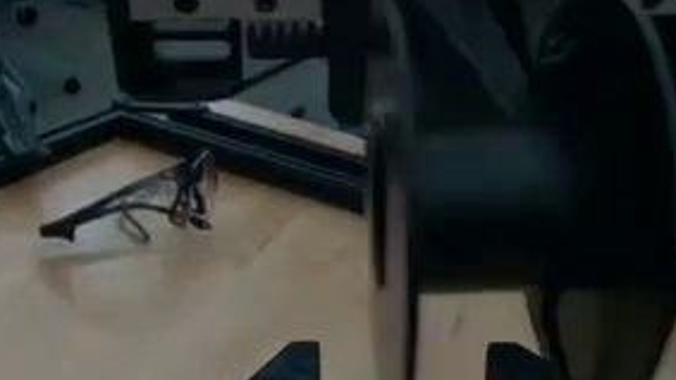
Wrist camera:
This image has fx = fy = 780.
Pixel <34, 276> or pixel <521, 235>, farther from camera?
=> Pixel <34, 276>.
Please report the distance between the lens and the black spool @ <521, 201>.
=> Approximately 11.5cm.
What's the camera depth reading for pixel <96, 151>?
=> Approximately 58.6cm.
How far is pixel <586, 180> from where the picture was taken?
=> Approximately 11.4cm.
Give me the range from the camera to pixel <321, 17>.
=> Approximately 20.3cm.
